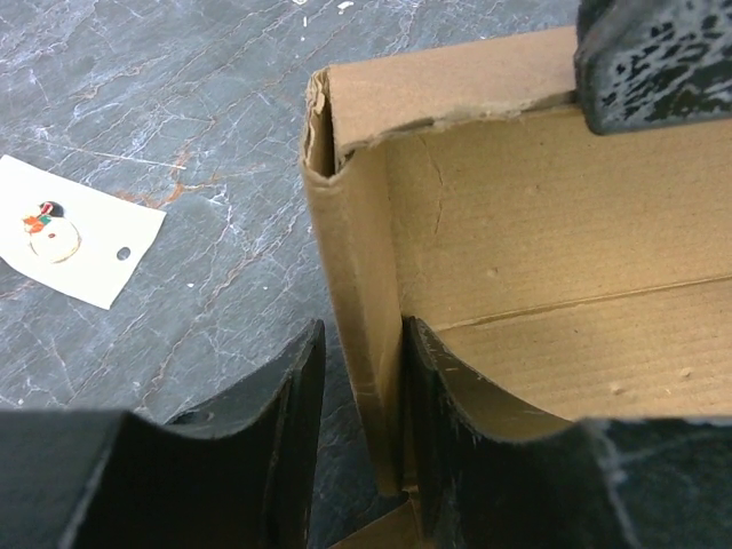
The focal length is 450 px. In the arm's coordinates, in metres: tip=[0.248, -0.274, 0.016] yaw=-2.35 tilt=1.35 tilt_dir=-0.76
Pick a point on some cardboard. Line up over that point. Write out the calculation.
Cardboard: pixel (563, 252)
Where the gripper would land: (366, 334)
Error right in the image: about 0.062 m
Error up in the image: about 0.017 m
Image right, in the arm's axes = (cos(yaw), sin(yaw)) = (cos(-2.35), sin(-2.35)) = (-0.703, -0.711)
Image up, in the arm's axes = (-sin(yaw), cos(yaw)) = (0.711, -0.703)
Move = error right * image right + error up * image up = 0.062 * (-0.703, -0.711) + 0.017 * (0.711, -0.703) = (-0.031, -0.056) m
New position = tip + move = (0.248, -0.274) + (-0.031, -0.056) = (0.217, -0.330) m
Distance to move = sqrt((-0.031)^2 + (-0.056)^2) = 0.064 m
Lined up before moving (within 0.02 m)? 0.064 >= 0.02, so no
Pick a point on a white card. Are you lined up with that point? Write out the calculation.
White card: pixel (110, 223)
Where the gripper would land: (366, 334)
Error right in the image: about -0.105 m
Error up in the image: about 0.052 m
Image right, in the arm's axes = (cos(yaw), sin(yaw)) = (cos(-2.35), sin(-2.35)) = (-0.703, -0.711)
Image up, in the arm's axes = (-sin(yaw), cos(yaw)) = (0.711, -0.703)
Move = error right * image right + error up * image up = -0.105 * (-0.703, -0.711) + 0.052 * (0.711, -0.703) = (0.111, 0.038) m
New position = tip + move = (0.248, -0.274) + (0.111, 0.038) = (0.359, -0.236) m
Distance to move = sqrt(0.111^2 + 0.038^2) = 0.117 m
Lined up (within 0.02 m)? 0.117 >= 0.02, so no
